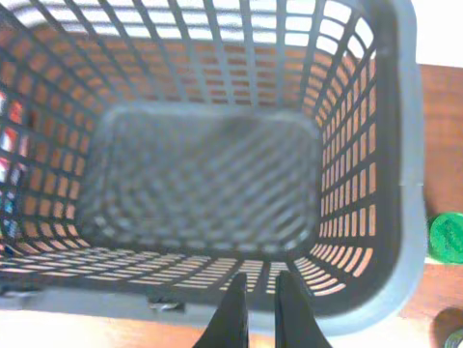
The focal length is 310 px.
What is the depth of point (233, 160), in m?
0.481
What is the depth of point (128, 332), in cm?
45.4
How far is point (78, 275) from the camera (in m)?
0.241
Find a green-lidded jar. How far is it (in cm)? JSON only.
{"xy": [454, 232], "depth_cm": 39.6}
